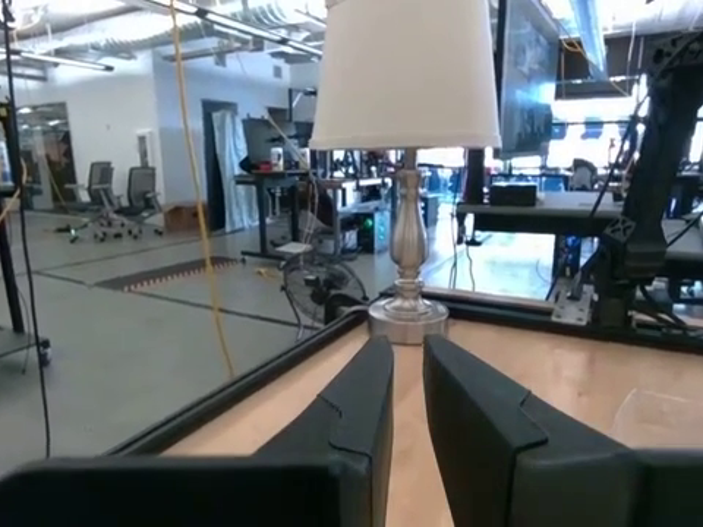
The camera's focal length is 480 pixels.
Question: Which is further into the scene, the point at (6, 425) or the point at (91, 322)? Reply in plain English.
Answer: The point at (91, 322) lies farther out.

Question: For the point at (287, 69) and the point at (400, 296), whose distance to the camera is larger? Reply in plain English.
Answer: The point at (287, 69), by depth.

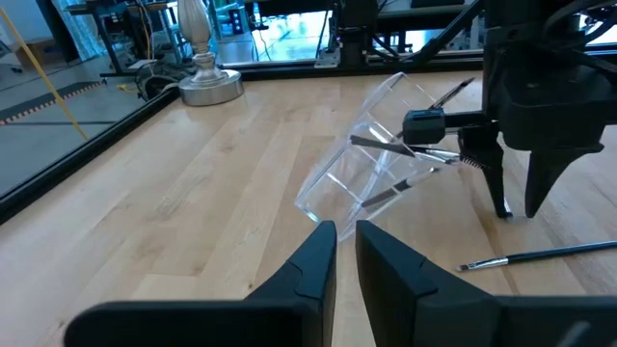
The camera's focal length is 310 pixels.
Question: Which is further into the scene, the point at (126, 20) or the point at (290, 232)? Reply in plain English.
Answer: The point at (126, 20) lies farther out.

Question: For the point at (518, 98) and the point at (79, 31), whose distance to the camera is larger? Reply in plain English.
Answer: The point at (79, 31), by depth.

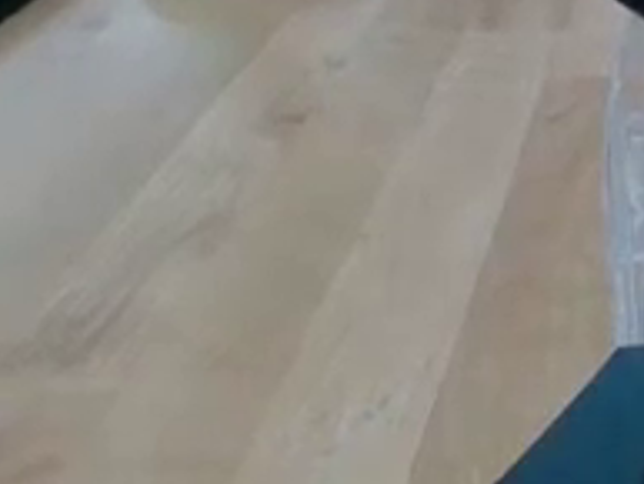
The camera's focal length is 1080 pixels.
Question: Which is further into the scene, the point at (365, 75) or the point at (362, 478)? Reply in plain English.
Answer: The point at (365, 75) lies farther out.

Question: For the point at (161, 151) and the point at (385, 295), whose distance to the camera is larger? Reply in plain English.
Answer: The point at (161, 151), by depth.

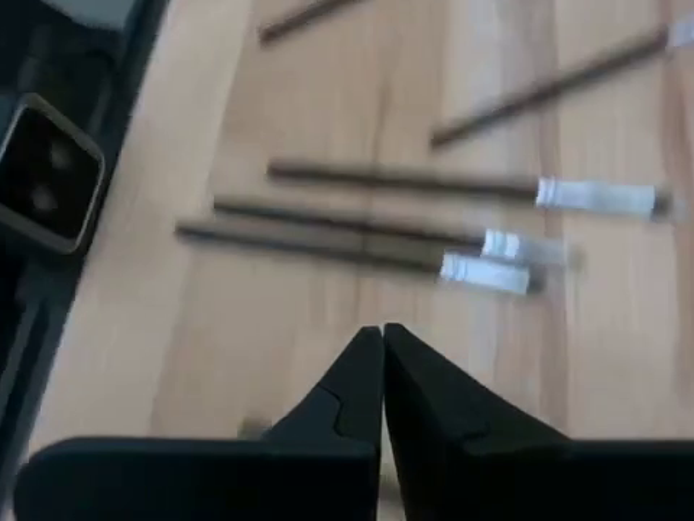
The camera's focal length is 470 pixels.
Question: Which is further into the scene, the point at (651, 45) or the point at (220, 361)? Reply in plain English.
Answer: The point at (651, 45) lies farther out.

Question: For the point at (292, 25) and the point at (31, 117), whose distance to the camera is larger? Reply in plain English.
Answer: The point at (292, 25), by depth.

